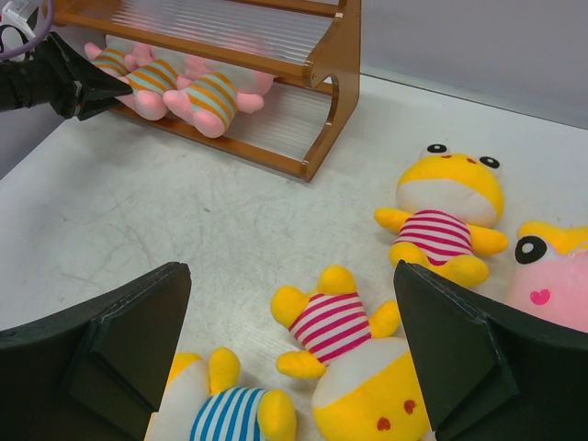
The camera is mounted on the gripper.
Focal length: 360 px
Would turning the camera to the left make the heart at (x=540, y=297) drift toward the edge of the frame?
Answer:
Yes.
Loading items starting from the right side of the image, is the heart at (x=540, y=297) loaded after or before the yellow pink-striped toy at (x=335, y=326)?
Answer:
Before.
